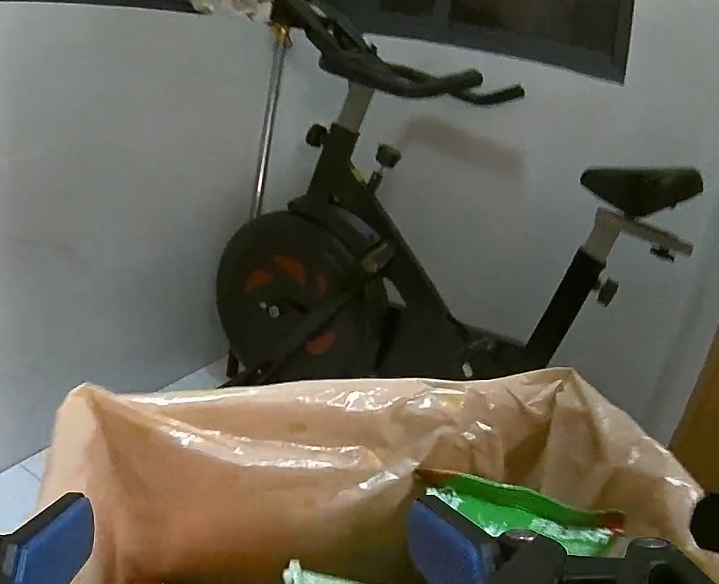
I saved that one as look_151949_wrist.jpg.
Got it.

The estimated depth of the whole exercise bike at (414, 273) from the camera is 1.3 m.
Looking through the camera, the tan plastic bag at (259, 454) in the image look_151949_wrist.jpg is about 0.3 m away.
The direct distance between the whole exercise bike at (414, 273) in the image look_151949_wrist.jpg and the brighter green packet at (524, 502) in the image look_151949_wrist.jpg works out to 1.0 m.
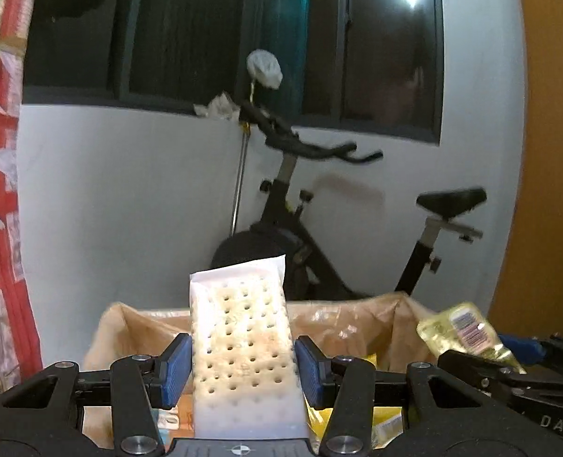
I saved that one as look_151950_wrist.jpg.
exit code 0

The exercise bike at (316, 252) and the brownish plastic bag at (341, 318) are 1.0 m apart.
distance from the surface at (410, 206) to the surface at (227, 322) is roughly 1.3 m
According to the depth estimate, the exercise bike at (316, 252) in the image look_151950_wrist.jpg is 1.3 m from the camera.
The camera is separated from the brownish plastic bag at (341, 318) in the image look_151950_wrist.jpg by 0.3 m.
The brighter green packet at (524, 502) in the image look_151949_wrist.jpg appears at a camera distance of 0.3 m.
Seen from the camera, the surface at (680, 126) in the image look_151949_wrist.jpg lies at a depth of 1.1 m.
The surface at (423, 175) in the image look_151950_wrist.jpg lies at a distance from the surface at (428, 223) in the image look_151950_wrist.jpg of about 0.3 m.
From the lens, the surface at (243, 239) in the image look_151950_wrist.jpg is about 1.4 m away.
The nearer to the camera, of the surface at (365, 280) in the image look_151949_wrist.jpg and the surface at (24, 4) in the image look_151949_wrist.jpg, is the surface at (24, 4) in the image look_151949_wrist.jpg.
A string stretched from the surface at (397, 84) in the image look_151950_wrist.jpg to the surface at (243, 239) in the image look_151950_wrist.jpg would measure 1.0 m.
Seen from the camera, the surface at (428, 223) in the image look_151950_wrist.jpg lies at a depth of 1.1 m.
